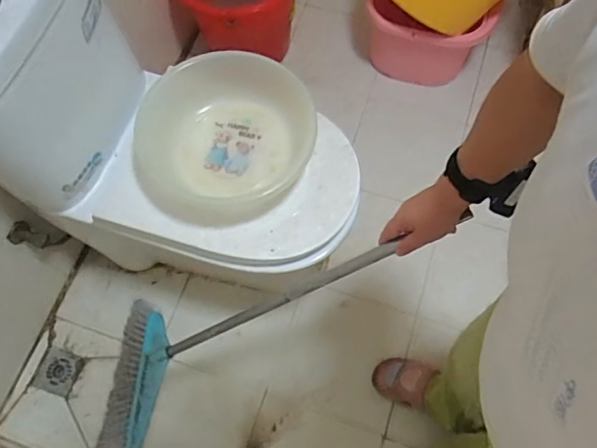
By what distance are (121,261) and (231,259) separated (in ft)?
1.740

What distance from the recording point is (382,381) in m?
1.224

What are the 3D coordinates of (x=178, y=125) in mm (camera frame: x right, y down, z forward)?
(-227, -187, 936)

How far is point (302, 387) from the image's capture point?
1.245 meters

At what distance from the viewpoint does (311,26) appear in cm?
167.6

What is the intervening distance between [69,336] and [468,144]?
117.4 centimetres

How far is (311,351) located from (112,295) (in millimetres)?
560

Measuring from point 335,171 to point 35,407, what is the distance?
38.14 inches

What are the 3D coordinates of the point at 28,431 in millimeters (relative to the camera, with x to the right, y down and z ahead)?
(-667, 512, 1222)

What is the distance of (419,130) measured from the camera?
1.516 meters

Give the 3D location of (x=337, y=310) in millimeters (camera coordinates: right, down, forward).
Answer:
(101, 227, 1292)

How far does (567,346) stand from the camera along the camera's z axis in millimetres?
267

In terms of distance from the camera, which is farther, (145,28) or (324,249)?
(145,28)

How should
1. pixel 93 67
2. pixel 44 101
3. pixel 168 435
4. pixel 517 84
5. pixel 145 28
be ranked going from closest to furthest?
pixel 517 84
pixel 44 101
pixel 93 67
pixel 168 435
pixel 145 28

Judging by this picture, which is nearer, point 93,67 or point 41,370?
point 93,67

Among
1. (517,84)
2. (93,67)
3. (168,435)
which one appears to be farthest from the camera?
(168,435)

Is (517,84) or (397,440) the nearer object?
(517,84)

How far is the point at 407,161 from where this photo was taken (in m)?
1.518

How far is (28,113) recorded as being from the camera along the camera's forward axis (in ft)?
2.566

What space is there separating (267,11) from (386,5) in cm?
35.2

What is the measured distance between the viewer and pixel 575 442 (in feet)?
0.837

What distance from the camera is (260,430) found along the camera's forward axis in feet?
3.973

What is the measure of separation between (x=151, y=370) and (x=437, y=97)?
1.130 m
